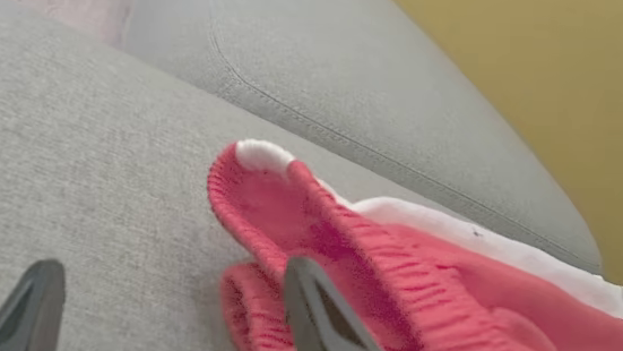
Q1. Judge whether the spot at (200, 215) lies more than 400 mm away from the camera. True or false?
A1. false

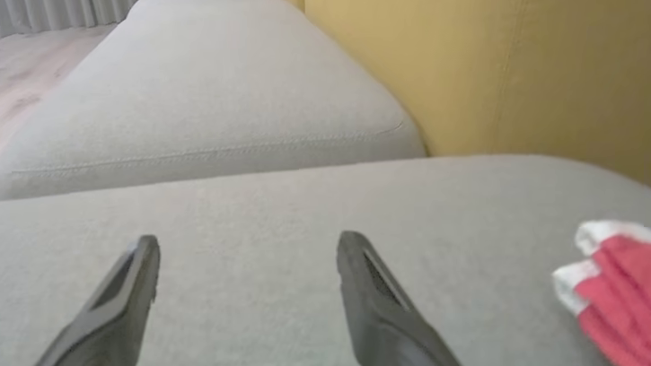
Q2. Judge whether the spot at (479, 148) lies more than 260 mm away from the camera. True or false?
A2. true

